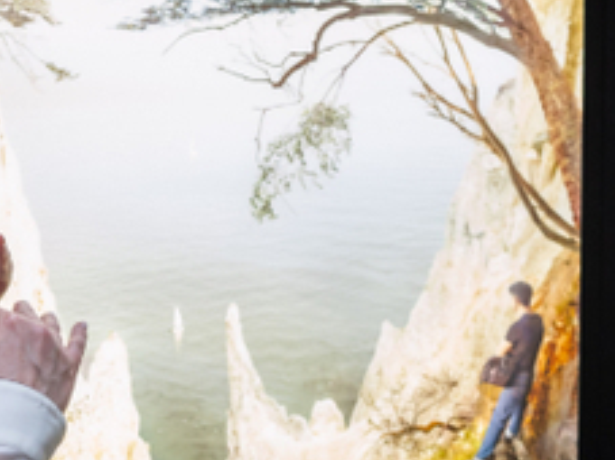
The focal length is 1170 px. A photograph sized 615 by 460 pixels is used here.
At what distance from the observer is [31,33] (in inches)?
76.0

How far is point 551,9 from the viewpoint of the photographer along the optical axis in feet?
6.57

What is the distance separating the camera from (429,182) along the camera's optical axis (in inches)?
79.1

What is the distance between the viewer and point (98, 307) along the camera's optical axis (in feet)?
6.49

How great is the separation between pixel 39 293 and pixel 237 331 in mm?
338

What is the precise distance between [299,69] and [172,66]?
0.21 metres

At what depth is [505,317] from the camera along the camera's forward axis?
2.03 meters

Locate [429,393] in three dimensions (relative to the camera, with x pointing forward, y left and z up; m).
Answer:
(2.02, -0.21, -0.29)

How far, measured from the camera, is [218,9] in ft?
6.40

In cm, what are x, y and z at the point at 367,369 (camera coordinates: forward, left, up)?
(201, -10, -24)

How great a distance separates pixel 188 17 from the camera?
195 cm

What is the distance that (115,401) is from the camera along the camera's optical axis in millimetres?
1984

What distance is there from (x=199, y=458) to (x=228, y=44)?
0.71 meters

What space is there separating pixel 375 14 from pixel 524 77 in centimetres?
28

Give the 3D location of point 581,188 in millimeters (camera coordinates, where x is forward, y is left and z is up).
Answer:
(2036, -480, 73)

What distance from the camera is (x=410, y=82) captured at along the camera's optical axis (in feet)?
6.53

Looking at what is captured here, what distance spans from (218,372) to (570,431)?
2.09 ft

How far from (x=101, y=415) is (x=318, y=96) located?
0.66 metres
